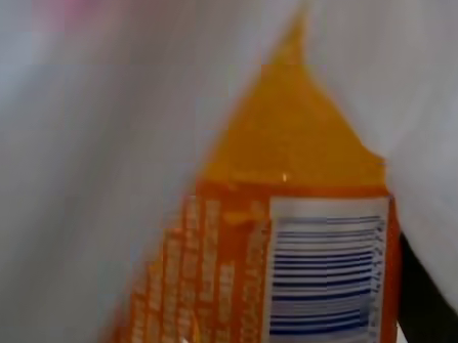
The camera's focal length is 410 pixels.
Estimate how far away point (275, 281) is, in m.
0.06
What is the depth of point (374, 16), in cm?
9.4
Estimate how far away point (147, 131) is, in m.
0.08
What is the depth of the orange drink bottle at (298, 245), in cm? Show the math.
Real size ~ 4.1 cm
Edges: (195, 185), (397, 303)
Apparent size = sqrt((397 - 195)**2 + (303 - 185)**2) = 234 px
Depth = focal length * real size / apparent size = 410 * 4.1 / 234 = 7.2 cm
